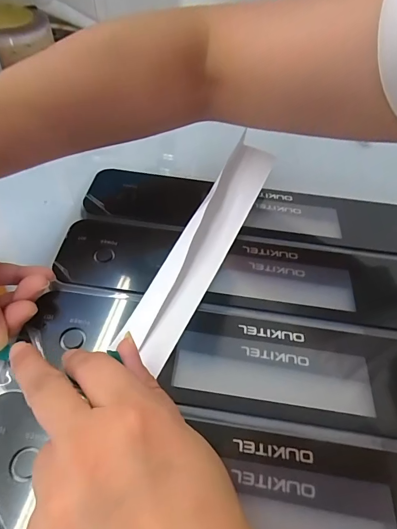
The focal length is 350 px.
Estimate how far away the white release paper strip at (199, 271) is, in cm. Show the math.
Edges: (267, 152), (141, 361)
Physical size ≈ 18.5 cm
Size in the image = √((267 − 141)² + (361 − 152)²) = 244 px
Depth = focal length × physical size ÷ size in the image = 350 × 18.5 ÷ 244 = 26.5 cm
